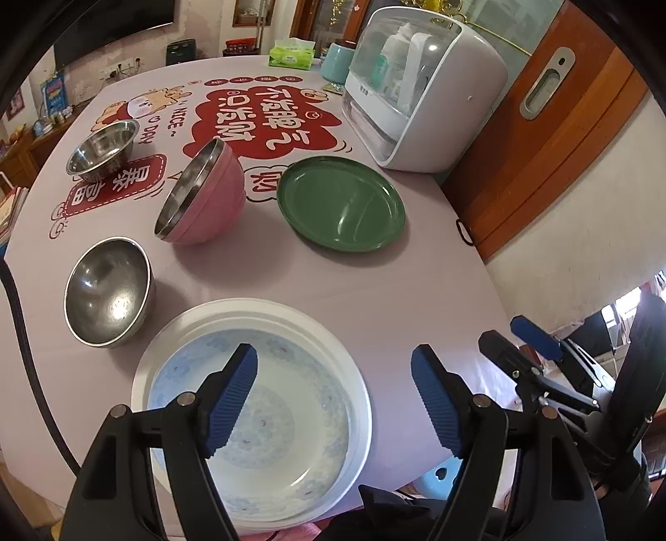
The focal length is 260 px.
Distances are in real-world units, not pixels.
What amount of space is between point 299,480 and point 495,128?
21.36 inches

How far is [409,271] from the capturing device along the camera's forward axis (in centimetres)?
32.0

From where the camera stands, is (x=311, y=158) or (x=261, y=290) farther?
(x=311, y=158)

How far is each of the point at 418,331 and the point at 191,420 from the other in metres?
0.264

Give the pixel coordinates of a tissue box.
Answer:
(291, 54)

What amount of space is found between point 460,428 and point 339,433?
0.174m

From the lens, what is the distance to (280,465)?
18.7 centimetres

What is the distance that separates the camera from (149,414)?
2.61 inches

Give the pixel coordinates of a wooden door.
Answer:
(549, 137)

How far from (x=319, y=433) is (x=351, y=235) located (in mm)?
229

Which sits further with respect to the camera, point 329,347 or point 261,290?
point 261,290

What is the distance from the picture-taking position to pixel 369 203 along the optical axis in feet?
1.134

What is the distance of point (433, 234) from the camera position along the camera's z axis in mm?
363

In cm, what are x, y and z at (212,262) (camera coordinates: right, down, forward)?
(-13.2, -2.2, 26.2)

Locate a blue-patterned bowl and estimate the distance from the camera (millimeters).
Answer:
(283,420), 207 millimeters

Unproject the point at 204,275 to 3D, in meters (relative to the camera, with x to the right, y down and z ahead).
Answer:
(-0.138, -0.008, 0.254)

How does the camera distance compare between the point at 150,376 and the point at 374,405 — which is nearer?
the point at 150,376

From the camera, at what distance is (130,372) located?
188mm

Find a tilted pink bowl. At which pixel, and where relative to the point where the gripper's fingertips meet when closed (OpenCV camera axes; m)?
(203, 195), offset (-0.108, -0.109, 0.059)

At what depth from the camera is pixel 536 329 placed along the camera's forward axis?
167 millimetres

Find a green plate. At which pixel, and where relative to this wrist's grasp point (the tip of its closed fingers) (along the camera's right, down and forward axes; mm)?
(341, 204), offset (14, -141, 205)

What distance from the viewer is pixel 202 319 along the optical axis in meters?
0.215

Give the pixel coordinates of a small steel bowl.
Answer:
(102, 147)
